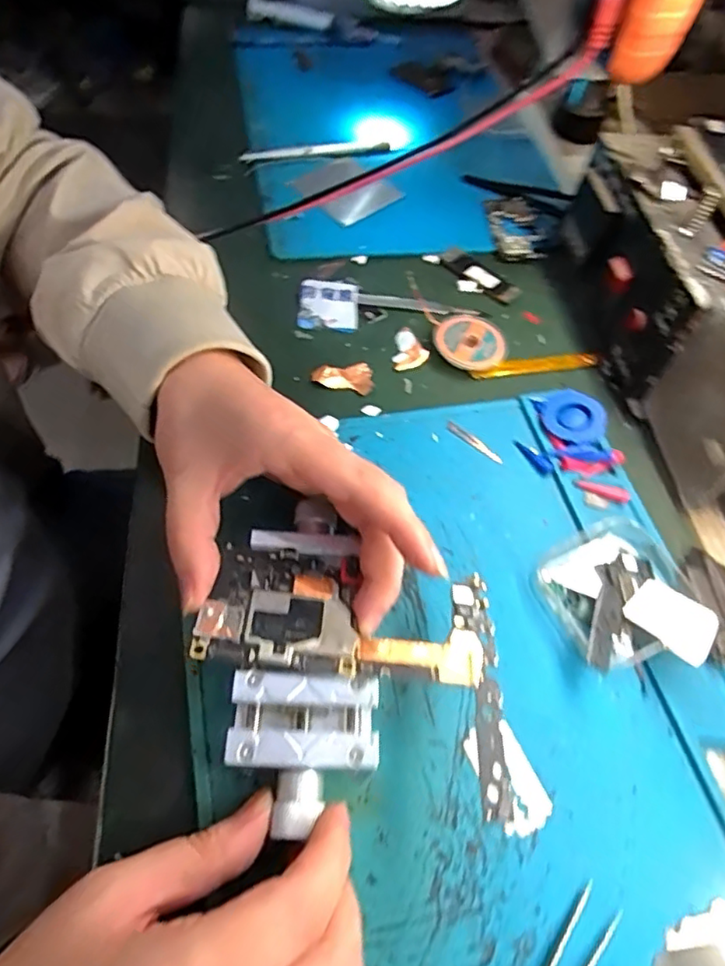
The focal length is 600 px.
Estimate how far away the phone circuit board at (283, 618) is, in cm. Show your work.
Edges: (189, 638), (358, 638)
Physical size ≈ 7.0 cm
Size in the image = 358 - 189 = 169 px
Depth = focal length · physical size / size in the image = 600 · 7.0 / 169 = 24.9 cm
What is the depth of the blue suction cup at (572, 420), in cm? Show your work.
Edges: (539, 418), (607, 418)
Physical size ≈ 4.0 cm
Size in the image = 607 - 539 = 68 px
Depth = focal length · physical size / size in the image = 600 · 4.0 / 68 = 35.3 cm
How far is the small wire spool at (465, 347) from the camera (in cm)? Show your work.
Edges: (433, 343), (506, 343)
Physical size ≈ 4.7 cm
Size in the image = 506 - 433 = 73 px
Depth = focal length · physical size / size in the image = 600 · 4.7 / 73 = 38.6 cm
